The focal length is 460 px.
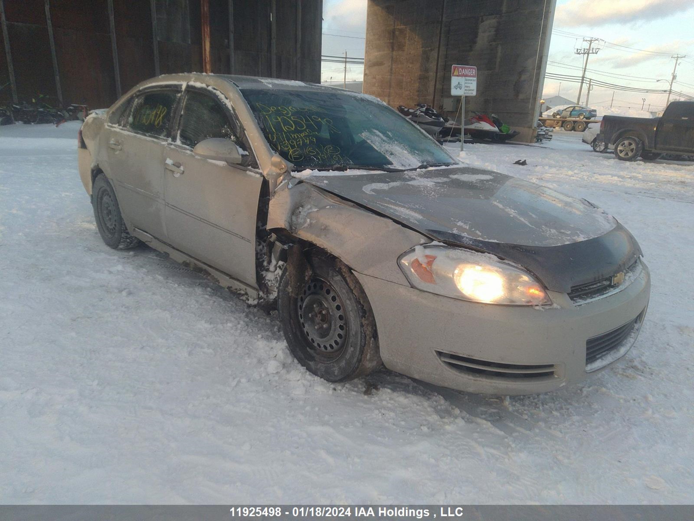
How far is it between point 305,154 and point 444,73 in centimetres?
2205

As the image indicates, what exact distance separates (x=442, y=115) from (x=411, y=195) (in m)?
21.9

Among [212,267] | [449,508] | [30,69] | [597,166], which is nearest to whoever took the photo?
[449,508]

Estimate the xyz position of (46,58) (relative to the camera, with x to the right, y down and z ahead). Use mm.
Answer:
(-9756, -6545, 14961)

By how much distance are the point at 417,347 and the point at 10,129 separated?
1458 cm

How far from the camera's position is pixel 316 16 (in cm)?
2064

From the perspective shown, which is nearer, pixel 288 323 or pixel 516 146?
pixel 288 323

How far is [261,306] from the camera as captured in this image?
2883mm

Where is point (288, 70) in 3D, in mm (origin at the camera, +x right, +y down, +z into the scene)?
(-2578, -8335, 20250)

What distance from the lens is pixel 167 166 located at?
338 centimetres

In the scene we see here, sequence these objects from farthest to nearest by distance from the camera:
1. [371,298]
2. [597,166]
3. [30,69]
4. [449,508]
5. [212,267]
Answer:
[30,69] > [597,166] > [212,267] > [371,298] > [449,508]

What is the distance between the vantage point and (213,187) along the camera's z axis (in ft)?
9.82

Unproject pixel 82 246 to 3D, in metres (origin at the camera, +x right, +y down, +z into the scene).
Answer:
(-2.55, -0.13, 4.45)

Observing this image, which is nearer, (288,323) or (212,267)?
(288,323)

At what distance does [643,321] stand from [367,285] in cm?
186

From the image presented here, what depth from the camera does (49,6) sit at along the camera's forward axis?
48.2ft

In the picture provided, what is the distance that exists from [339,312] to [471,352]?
707mm

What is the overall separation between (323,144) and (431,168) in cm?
80

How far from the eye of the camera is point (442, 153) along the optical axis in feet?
11.9

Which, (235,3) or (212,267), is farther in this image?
(235,3)

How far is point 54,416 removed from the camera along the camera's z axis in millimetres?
2137

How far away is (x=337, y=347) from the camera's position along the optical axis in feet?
8.11

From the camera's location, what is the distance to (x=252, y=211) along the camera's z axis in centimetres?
272
